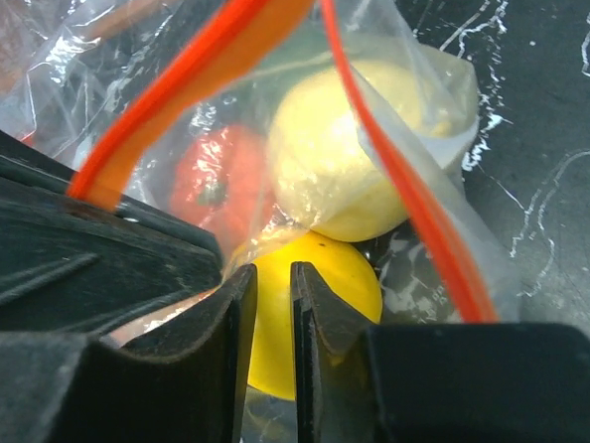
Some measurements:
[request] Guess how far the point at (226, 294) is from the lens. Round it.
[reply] 11 cm
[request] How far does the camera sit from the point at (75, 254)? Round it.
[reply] 10 cm
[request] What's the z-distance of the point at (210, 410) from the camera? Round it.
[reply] 7 cm
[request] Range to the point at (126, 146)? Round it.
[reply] 10 cm
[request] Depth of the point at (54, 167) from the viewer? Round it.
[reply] 11 cm
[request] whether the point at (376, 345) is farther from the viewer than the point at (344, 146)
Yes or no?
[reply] no
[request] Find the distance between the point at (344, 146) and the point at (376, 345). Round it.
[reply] 12 cm
